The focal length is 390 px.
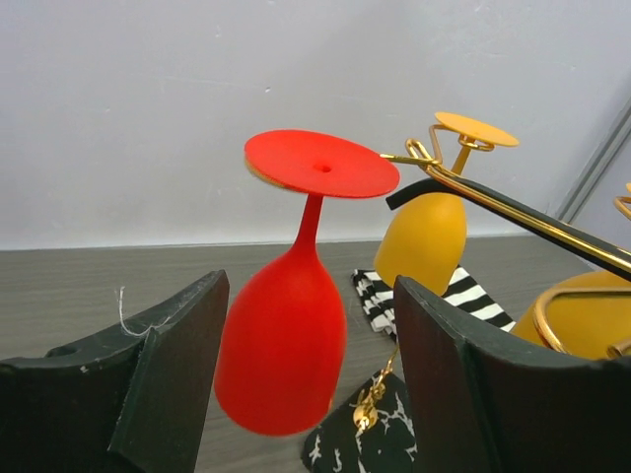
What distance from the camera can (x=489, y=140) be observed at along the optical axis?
317 millimetres

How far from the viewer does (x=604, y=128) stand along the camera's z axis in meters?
0.753

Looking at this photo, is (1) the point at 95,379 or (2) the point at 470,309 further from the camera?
(2) the point at 470,309

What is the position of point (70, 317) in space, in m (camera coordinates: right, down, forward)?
(-0.274, 0.089, 0.427)

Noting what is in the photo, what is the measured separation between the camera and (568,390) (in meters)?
0.049

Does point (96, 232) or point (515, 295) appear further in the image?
point (515, 295)

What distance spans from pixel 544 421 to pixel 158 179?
546 mm

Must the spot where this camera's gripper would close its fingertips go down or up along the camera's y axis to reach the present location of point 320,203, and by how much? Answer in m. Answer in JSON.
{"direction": "up", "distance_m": 0.034}

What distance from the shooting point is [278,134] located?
0.202 meters

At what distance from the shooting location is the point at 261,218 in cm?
62.1

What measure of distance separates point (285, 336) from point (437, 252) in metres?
0.209

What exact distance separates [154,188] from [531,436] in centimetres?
55.0

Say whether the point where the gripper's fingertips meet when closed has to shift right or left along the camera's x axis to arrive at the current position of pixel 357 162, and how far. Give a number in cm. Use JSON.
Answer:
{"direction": "right", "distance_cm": 2.3}

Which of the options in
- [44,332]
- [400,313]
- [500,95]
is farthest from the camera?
[500,95]

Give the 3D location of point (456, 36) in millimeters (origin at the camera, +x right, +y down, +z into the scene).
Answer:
(202, -288, 547)

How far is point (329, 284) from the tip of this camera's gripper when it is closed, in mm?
75

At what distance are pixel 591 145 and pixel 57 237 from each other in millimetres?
961

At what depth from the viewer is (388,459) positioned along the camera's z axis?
1.142ft

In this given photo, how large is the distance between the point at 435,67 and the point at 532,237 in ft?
1.549

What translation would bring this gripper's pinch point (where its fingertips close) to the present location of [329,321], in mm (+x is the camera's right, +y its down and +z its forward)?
(10, 30, 67)

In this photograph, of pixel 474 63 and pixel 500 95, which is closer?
pixel 474 63

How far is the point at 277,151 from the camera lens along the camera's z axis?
185 mm

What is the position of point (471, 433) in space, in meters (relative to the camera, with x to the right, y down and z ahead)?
(0.032, 0.039, 0.077)

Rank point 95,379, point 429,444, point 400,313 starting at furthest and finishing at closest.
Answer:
point 400,313
point 429,444
point 95,379

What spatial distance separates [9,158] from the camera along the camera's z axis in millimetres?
456

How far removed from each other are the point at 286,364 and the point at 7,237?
497mm

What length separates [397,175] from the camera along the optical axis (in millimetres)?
183
